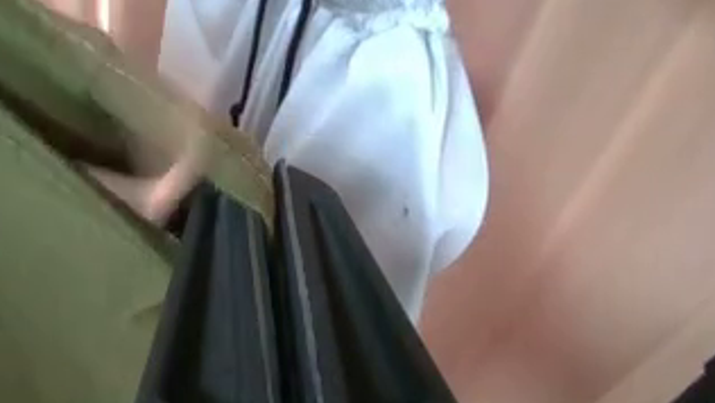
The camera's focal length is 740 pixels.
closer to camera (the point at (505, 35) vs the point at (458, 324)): the point at (505, 35)
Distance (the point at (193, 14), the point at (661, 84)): 357 millimetres
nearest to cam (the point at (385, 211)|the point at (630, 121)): the point at (385, 211)
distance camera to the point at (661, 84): 609 millimetres
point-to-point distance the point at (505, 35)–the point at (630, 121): 121 millimetres
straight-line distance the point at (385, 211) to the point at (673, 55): 367 millimetres
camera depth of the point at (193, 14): 561 millimetres
